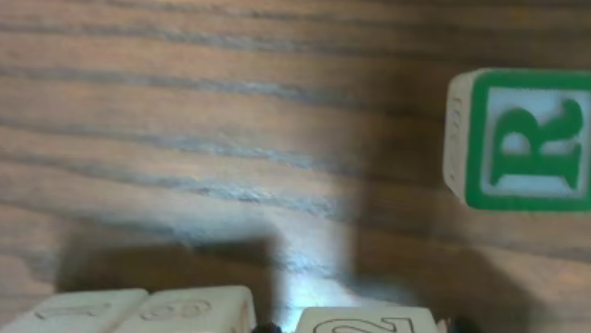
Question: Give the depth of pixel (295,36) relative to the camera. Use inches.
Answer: Roughly 5.3 inches

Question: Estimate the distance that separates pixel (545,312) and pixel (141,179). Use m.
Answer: Roughly 0.121 meters

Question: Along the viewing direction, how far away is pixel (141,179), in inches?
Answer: Roughly 5.8 inches

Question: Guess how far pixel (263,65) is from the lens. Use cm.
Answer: Roughly 13.7 centimeters

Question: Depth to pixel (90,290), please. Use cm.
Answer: Roughly 15.4 centimeters

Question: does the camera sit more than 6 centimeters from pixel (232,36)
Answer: Yes

